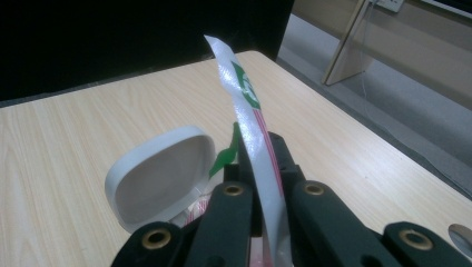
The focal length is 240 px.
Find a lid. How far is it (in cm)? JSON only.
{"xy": [161, 179], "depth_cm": 15.6}
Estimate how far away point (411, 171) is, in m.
0.41
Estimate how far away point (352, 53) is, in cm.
164.0
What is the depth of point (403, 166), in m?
0.41
